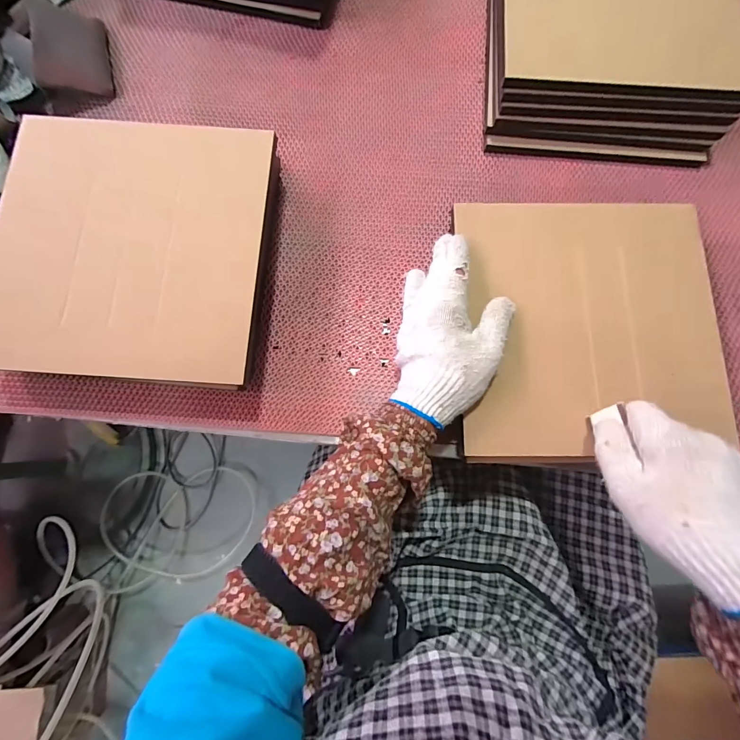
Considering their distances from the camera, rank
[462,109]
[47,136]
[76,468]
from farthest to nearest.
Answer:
[76,468]
[462,109]
[47,136]

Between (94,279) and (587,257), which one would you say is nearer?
(94,279)

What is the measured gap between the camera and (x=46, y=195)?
0.314 meters

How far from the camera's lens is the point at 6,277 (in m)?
0.316

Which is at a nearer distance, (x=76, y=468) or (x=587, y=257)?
(x=587, y=257)

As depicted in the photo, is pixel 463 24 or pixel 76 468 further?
pixel 76 468

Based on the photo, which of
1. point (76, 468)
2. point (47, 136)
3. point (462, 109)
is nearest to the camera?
point (47, 136)

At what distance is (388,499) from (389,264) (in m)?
0.236

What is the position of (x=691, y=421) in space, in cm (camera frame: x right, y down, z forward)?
(28.3, 4.4, 33.2)

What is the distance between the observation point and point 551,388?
1.129 ft

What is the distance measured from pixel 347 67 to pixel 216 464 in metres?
0.974

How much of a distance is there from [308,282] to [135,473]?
954 mm

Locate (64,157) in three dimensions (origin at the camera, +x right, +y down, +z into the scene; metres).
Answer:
(-0.267, -0.187, 0.317)

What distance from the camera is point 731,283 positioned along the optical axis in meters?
0.392

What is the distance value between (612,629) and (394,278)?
443 mm

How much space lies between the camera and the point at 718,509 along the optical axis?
0.780ft

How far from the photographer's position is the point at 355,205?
15.93 inches

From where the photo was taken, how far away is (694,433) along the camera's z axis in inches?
10.18

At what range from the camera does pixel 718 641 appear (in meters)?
0.255

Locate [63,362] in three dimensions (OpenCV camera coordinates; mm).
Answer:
(-263, -8, 321)

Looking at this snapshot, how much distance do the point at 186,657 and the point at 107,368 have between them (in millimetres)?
229

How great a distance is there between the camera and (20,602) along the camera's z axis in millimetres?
815

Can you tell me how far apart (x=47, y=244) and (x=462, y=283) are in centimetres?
35.8
